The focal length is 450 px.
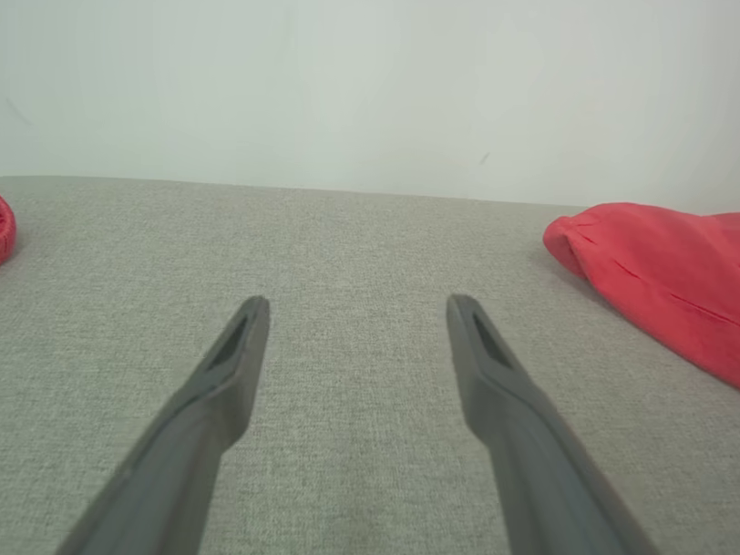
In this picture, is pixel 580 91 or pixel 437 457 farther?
pixel 580 91

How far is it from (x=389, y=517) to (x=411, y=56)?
0.528m

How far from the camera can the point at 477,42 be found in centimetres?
55.2

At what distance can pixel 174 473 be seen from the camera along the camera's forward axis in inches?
2.53

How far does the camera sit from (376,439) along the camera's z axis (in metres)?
0.193

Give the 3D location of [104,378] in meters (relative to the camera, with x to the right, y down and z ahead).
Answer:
(-0.127, 0.048, 0.204)

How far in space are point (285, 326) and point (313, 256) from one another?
0.079 metres

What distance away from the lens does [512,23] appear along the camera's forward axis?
546 millimetres

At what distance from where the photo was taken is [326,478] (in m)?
0.176

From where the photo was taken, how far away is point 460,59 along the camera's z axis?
1.832 feet

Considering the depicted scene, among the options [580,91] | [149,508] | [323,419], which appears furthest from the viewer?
[580,91]

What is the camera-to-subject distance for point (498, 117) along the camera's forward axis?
0.600 m

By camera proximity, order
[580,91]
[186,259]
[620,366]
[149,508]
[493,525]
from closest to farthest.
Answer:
[149,508] < [493,525] < [620,366] < [186,259] < [580,91]

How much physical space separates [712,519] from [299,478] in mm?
174

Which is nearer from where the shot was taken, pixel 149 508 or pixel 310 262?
pixel 149 508

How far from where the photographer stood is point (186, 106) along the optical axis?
1.779ft

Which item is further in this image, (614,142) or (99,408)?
(614,142)

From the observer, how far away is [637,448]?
0.674ft

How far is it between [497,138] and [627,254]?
0.355 meters

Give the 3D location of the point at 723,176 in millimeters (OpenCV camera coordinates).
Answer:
(539, -154, 681)

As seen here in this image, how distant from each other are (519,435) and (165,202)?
372mm

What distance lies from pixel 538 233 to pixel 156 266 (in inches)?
11.89

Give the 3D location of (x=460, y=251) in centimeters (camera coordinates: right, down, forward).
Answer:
(7.0, -1.9, 34.1)
